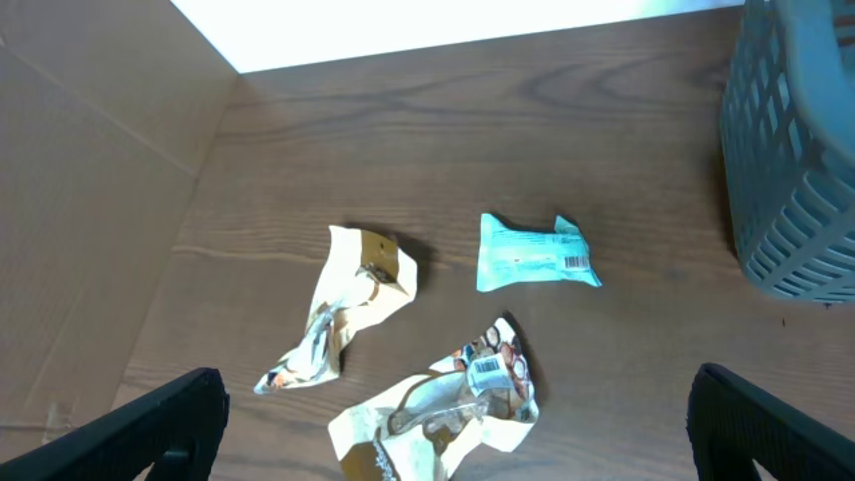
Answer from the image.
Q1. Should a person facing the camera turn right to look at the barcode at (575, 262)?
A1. no

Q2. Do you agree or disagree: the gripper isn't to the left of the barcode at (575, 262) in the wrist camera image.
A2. disagree

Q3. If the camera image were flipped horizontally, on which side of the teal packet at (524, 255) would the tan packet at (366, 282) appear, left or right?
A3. right

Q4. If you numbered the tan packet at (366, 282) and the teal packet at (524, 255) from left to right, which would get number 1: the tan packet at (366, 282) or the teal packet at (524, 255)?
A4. the tan packet

